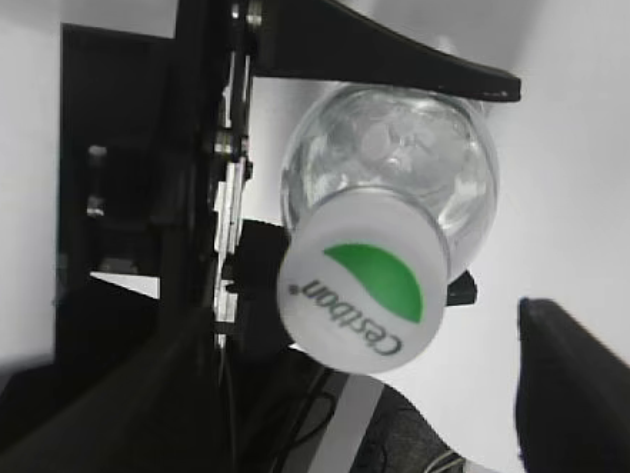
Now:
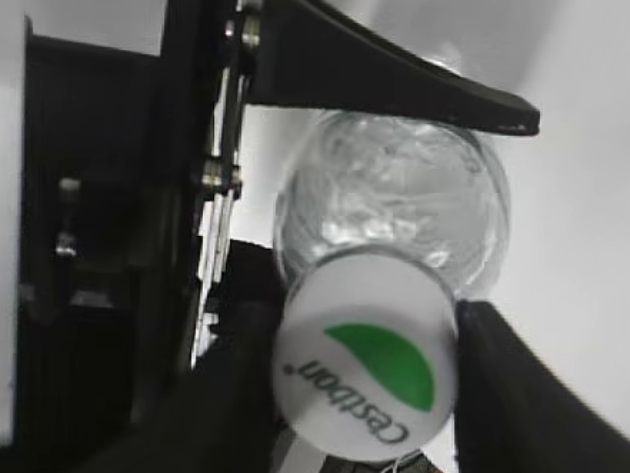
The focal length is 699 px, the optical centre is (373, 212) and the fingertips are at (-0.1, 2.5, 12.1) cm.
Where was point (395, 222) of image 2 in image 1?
[389, 174]
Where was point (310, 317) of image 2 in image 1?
[312, 242]
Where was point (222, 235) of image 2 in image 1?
[234, 207]
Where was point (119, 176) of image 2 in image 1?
[141, 141]
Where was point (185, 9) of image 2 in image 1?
out of view
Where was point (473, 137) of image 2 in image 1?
[462, 107]
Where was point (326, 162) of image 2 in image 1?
[327, 132]
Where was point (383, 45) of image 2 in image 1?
[374, 23]
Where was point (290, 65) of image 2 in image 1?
[291, 40]
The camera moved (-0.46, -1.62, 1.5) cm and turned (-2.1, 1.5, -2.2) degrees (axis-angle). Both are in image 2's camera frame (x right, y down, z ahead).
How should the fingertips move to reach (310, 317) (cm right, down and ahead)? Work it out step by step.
Same point in image 1: (312, 242)
Lens distortion: small
With the camera's turn undone = (312, 242) rotated by (2.1, -1.5, 2.2) degrees = (293, 214)
Parallax in y = 214 - 317 = -103 px
Pixels from centre = 214 - 212 = 2 px
Depth = (focal length * move down - pixels from centre * move ahead) / parallax = (699 * (-1.62) - 2 * 1.5) / (-103) = (-1132.38 - 3) / (-103) = -1135.38 / (-103) = 11.0 cm
Right of the camera = (x - centre x) * depth / focal length = (310 - 373) * 11.0 / 699 = -1.0 cm
Down from the camera = (y - centre y) * depth / focal length = (317 - 212) * 11.0 / 699 = 1.7 cm
From the fingertips = (right, down, depth) - fingertips = (-1.0, 1.7, 11.0) - (-0.1, 2.5, 12.1) = (-0.9, -0.8, -1.1) cm
Would closing now pinch that exact spot? maybe
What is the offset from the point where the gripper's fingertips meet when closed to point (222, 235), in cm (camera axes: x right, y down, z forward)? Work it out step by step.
Same point in image 1: (234, 207)
Lens distortion: small
With the camera's turn undone = (234, 207) rotated by (2.1, -1.5, 2.2) degrees = (216, 176)
Parallax in y = 176 - 235 = -59 px
Pixels from centre = 176 - 212 = -36 px
Depth = (focal length * move down - pixels from centre * move ahead) / parallax = (699 * (-1.62) - (-36) * 1.5) / (-59) = (-1132.38 - (-54)) / (-59) = -1078.38 / (-59) = 18.3 cm
Right of the camera = (x - centre x) * depth / focal length = (222 - 373) * 18.3 / 699 = -4.0 cm
Down from the camera = (y - centre y) * depth / focal length = (235 - 212) * 18.3 / 699 = 0.6 cm
From the fingertips = (right, down, depth) - fingertips = (-4.0, 0.6, 18.3) - (-0.1, 2.5, 12.1) = (-3.9, -1.9, 6.2) cm
Would closing now pinch that exact spot? no
